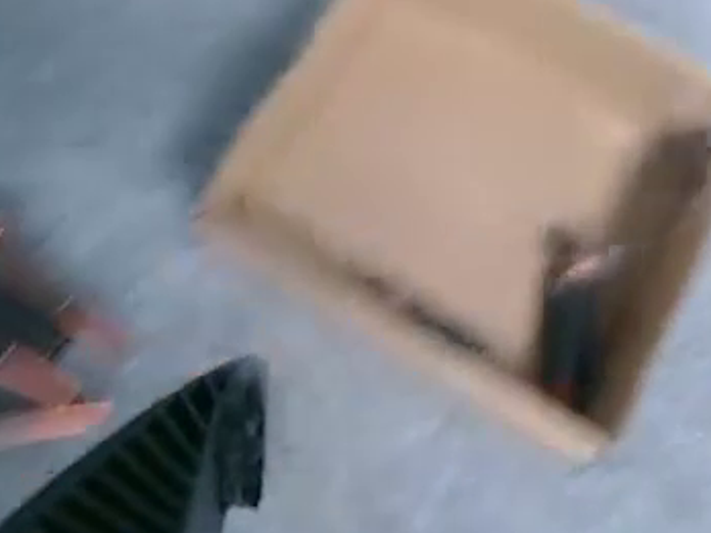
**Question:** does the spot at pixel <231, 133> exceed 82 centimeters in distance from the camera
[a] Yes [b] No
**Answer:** b

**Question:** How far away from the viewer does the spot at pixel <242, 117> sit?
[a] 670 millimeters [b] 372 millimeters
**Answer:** b

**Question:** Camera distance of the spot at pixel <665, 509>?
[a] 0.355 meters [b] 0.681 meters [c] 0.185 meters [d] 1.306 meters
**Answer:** a

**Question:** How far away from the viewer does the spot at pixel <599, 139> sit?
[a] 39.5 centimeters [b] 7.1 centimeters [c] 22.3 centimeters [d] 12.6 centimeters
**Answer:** a

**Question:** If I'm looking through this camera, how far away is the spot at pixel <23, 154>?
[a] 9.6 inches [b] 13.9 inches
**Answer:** b

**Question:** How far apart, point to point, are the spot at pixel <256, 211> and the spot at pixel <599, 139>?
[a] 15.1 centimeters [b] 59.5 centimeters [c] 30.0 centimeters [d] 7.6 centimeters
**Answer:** a

